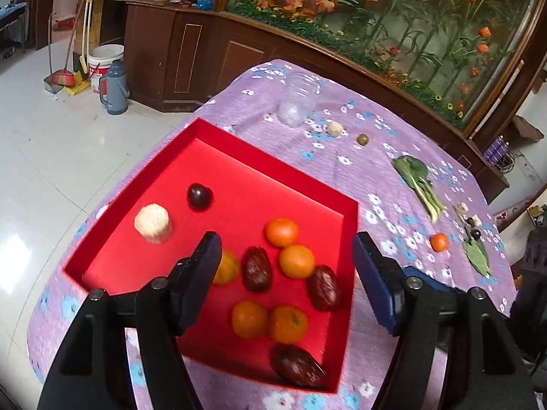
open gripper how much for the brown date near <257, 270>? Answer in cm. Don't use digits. three centimetres
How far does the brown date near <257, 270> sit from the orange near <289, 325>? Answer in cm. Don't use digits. six centimetres
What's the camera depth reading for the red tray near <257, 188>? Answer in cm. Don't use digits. twenty-eight centimetres
